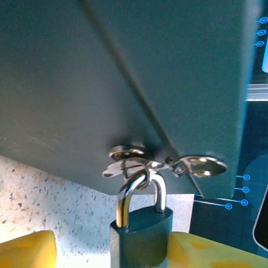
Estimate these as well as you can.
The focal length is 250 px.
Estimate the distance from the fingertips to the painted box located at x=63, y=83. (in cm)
6.7
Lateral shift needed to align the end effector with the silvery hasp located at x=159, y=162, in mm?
16 to the right
